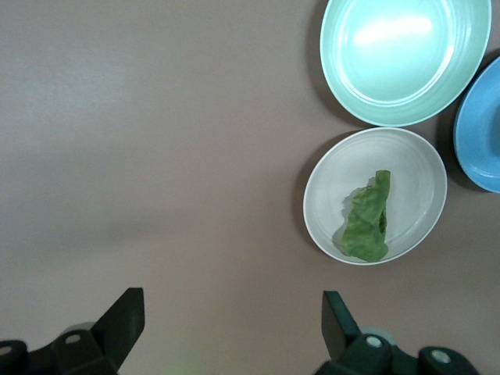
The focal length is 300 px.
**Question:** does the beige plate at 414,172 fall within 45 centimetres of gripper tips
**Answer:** Yes.

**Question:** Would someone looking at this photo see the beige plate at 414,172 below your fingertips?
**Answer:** No.

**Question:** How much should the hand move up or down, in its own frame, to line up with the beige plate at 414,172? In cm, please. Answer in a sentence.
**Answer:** The TCP, moving up or down in the end effector's frame to center on the beige plate at 414,172, needs to go 6.6 centimetres up.

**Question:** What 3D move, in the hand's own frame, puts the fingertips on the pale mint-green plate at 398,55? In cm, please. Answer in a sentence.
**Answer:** Shift 18.8 centimetres to the right, 20.9 centimetres up and 22.1 centimetres forward.

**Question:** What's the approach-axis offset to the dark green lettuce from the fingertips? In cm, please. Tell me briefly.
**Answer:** 23.8 centimetres along the approach axis.

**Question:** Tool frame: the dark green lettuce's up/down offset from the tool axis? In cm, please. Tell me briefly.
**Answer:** 0.2 centimetres up in the wrist view.

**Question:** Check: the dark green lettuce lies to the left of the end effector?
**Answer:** No.

